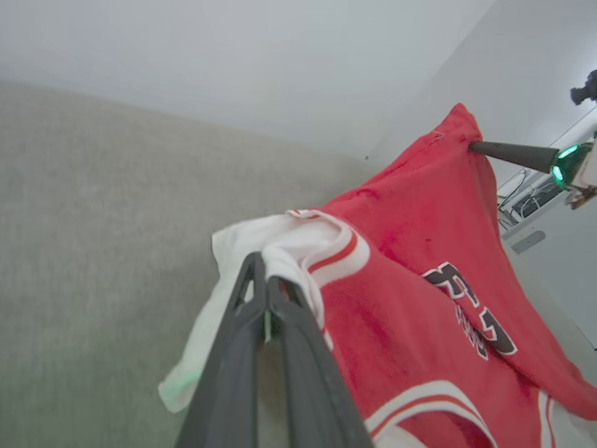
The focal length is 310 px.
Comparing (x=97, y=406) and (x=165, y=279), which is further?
(x=165, y=279)

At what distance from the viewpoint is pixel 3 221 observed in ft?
0.49

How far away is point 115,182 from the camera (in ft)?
0.69

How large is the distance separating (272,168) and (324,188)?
6.9cm

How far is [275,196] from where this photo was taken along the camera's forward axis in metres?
0.30

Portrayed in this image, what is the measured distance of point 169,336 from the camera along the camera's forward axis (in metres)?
0.16

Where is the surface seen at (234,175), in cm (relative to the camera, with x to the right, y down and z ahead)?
(-6.2, -4.7, 28.8)

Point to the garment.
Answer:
[417, 205]

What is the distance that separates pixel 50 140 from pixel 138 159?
0.208 feet

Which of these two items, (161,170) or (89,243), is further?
(161,170)

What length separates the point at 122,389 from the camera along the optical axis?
0.432 feet

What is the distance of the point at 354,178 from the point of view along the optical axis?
42.8 cm

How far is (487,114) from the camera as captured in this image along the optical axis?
86.0 centimetres

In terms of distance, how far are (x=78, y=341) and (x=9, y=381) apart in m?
0.03

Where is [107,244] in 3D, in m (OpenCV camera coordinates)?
(-0.116, 0.013, 0.173)

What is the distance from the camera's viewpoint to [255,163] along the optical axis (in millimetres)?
324

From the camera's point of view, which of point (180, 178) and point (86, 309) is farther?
point (180, 178)

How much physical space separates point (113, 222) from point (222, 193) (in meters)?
0.10
